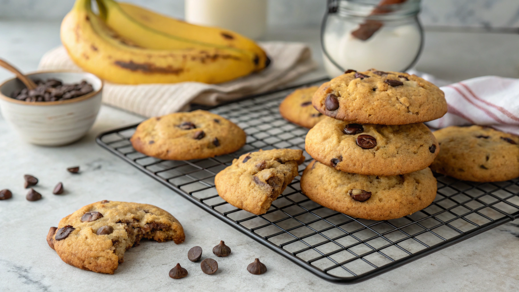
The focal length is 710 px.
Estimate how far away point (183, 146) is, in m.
0.474
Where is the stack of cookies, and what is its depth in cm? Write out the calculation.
Pixel: (373, 144)
Edges: (352, 216), (395, 72)
Apparent size = sqrt((395 - 352)^2 + (216 - 72)^2) = 150 px
Actual size: about 8.7 cm
Distance = focal length * actual size / apparent size = 710 * 8.7 / 150 = 41.2 cm
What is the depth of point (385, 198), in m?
0.411
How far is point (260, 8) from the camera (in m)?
0.746
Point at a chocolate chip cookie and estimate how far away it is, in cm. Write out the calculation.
Pixel: (110, 233)
Edges: (48, 245), (177, 221)
Apparent size = sqrt((177 - 48)^2 + (245 - 221)^2) = 131 px
Actual size: about 7.5 cm
Distance = focal length * actual size / apparent size = 710 * 7.5 / 131 = 40.6 cm
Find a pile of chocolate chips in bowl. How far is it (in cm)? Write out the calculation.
Pixel: (52, 91)
Edges: (11, 95), (93, 88)
Apparent size = sqrt((93 - 11)^2 + (95 - 88)^2) = 82 px
Actual size: about 6.0 cm
Distance = focal length * actual size / apparent size = 710 * 6.0 / 82 = 52.0 cm
